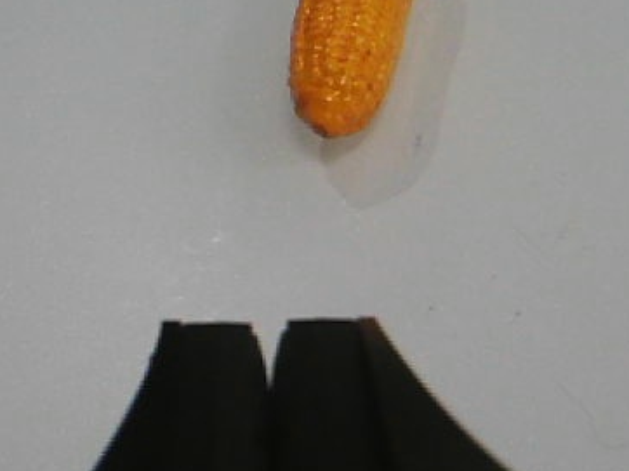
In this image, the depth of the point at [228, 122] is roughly 13.4 inches.
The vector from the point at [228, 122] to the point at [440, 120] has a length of 3.3 inches.
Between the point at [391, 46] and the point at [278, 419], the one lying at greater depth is the point at [391, 46].
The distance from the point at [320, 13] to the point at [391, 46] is 1.2 inches.
